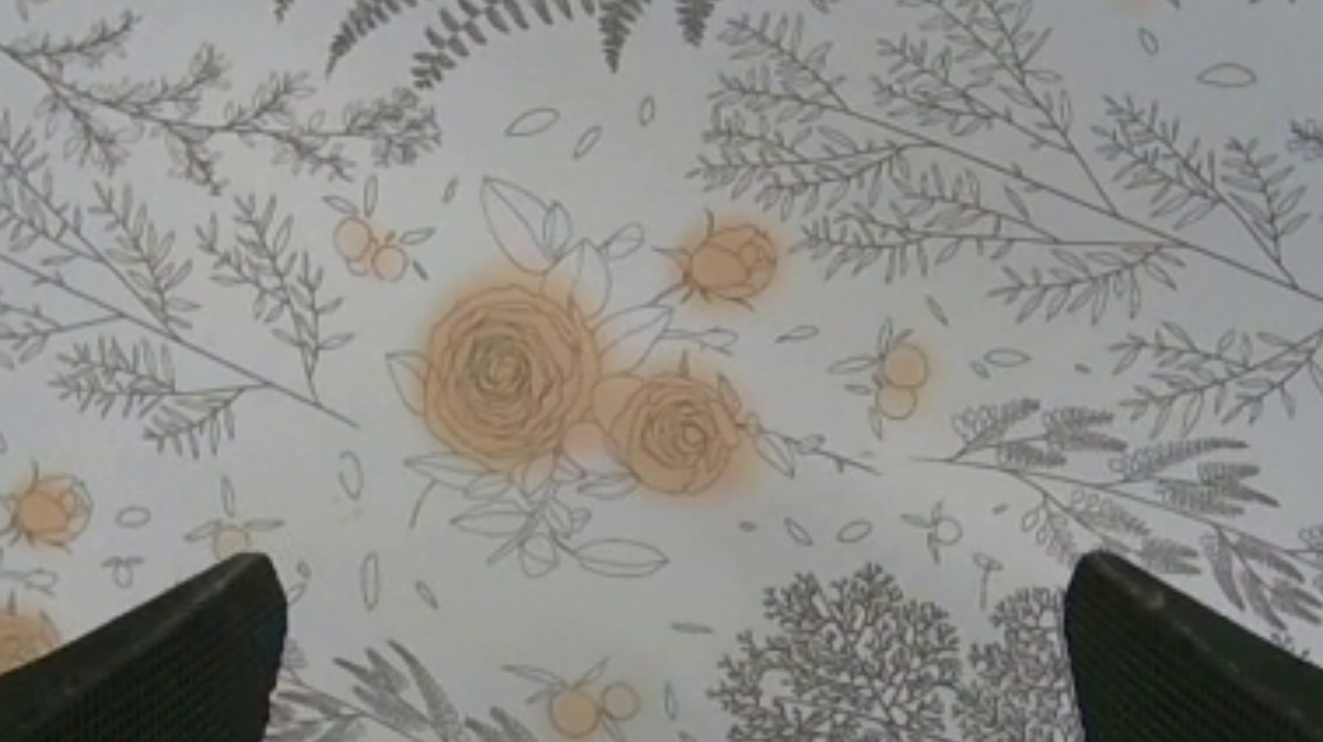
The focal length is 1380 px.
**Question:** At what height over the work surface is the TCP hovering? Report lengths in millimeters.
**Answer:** 157 millimetres

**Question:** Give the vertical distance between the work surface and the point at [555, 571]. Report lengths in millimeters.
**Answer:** 0 millimetres

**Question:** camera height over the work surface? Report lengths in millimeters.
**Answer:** 305 millimetres

